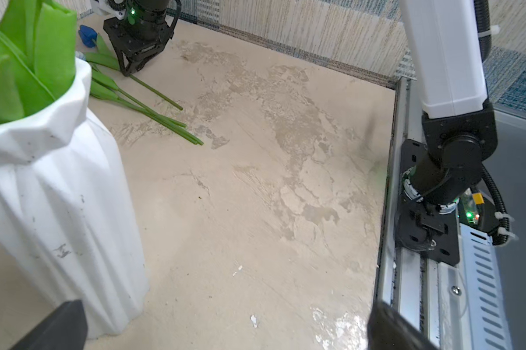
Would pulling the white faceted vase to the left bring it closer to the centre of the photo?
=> No
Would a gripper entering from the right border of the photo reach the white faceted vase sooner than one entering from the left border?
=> No
